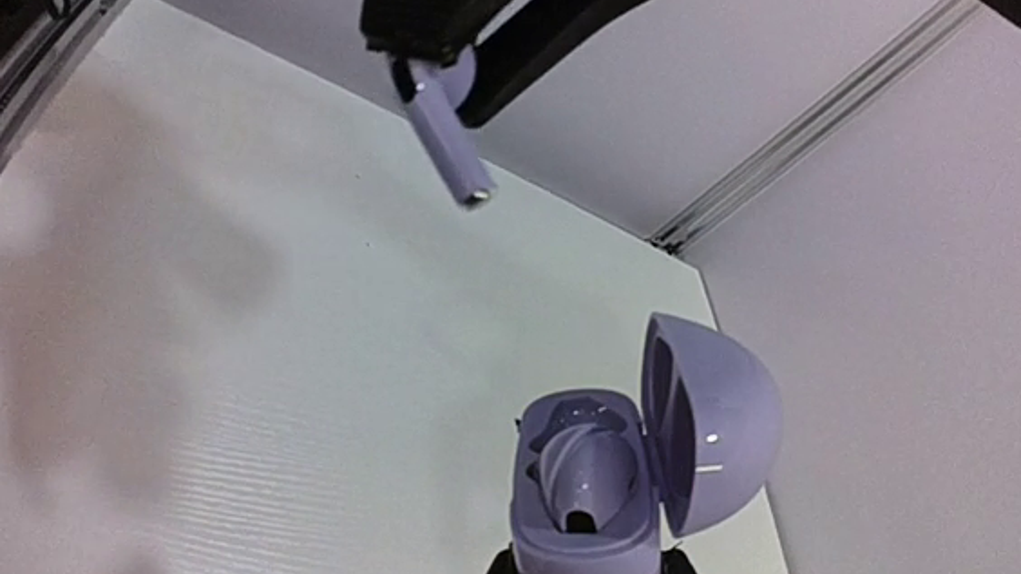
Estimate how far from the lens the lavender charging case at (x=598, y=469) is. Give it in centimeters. 8.1 centimeters
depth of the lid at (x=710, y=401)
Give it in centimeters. 8.5 centimeters
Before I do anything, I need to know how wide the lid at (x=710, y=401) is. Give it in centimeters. 2.0 centimeters
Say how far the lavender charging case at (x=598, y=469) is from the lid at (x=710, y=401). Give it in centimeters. 1.8 centimeters
